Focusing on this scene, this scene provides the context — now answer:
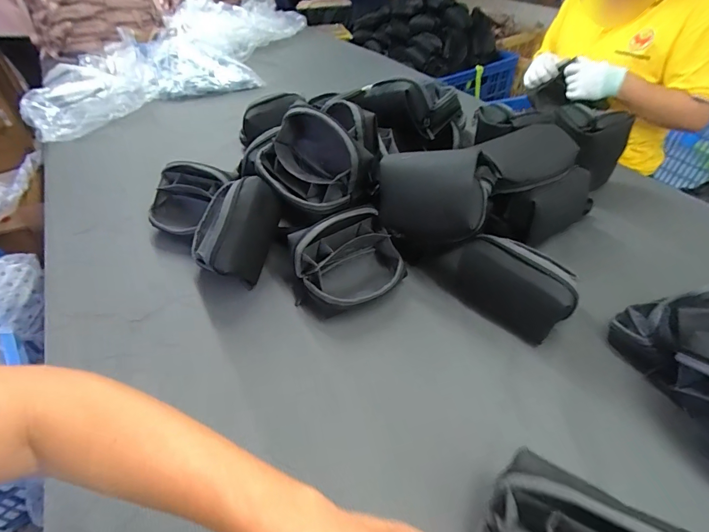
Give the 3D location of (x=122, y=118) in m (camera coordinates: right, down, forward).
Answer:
(-0.878, -0.559, 1.398)

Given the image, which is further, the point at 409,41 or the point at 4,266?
the point at 409,41

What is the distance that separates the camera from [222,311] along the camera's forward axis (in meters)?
0.620

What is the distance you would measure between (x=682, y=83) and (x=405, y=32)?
1747mm

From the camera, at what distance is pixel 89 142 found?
1223mm

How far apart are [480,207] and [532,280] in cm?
12.6

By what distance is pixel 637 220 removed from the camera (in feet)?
2.564

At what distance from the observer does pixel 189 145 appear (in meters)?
1.248

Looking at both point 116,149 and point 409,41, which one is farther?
point 409,41

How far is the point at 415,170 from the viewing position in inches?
22.11

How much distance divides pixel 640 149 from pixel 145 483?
53.96 inches

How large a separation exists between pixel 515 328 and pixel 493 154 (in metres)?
0.308

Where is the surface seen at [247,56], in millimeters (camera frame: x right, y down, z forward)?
(-525, -1031, 1817)

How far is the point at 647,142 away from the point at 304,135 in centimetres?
103.2

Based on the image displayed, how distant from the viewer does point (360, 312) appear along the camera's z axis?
2.020 feet

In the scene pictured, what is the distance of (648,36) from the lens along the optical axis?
91.0 centimetres

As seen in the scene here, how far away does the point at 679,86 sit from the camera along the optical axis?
916 mm

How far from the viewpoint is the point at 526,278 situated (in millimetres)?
516

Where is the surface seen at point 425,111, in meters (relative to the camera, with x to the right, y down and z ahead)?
(0.141, -0.307, 0.732)

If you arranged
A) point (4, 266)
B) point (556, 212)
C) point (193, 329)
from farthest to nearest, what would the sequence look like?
point (4, 266) → point (556, 212) → point (193, 329)

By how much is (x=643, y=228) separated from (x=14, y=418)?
0.992m

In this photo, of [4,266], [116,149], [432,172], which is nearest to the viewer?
[432,172]

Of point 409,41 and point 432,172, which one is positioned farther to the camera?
point 409,41
